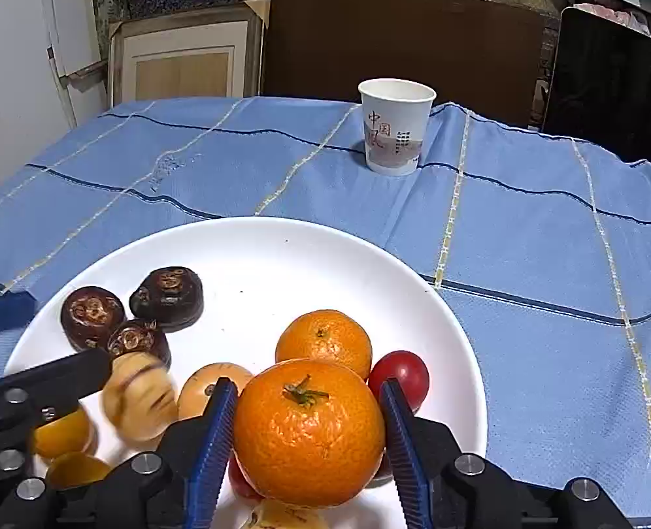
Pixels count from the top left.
Check: the tangerine @ <307, 432> nearer than 5 centimetres to camera?
Answer: no
For my depth test, please say which of the surface at <61, 196> and the surface at <398, 267> is the farther object.
Answer: the surface at <61, 196>
Order the surface at <255, 332> and the surface at <332, 144> by distance to the camera: which is closest?
Answer: the surface at <255, 332>
Distance to the surface at <192, 27> exceeds distance to the surface at <287, 238> by how much in centimeters? Don't use digits.
Answer: eighty-five centimetres
